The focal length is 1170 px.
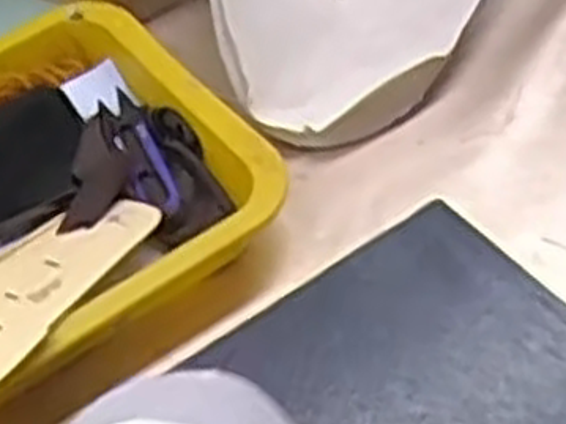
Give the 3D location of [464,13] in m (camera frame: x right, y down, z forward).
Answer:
(0.099, -0.109, 0.645)

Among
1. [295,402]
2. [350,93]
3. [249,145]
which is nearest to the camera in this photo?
[295,402]

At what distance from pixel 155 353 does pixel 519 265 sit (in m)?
0.176

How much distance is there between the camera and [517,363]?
52.0 cm

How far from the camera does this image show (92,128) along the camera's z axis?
61.6cm

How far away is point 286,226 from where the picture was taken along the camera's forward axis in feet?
1.952

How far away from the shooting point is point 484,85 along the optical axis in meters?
0.656

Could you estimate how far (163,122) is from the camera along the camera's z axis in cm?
60.6

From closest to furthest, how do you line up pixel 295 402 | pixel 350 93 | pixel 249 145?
pixel 295 402 < pixel 249 145 < pixel 350 93

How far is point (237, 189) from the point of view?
0.581 metres

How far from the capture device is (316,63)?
649 mm

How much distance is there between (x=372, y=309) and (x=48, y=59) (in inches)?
9.36

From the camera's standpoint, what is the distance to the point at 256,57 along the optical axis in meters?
0.619

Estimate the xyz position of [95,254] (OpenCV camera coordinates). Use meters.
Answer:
(-0.088, 0.020, 0.551)

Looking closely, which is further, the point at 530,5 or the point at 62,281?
the point at 530,5

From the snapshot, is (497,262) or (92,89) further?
(92,89)

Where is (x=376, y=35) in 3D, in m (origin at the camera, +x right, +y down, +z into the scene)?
(0.052, -0.098, 0.653)

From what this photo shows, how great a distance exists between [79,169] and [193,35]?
0.145 metres

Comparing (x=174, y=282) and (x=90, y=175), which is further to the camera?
(x=90, y=175)

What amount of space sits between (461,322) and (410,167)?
10.6 centimetres

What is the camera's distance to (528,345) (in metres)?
0.523

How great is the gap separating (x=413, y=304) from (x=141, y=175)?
6.11 inches

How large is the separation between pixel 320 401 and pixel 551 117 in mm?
222
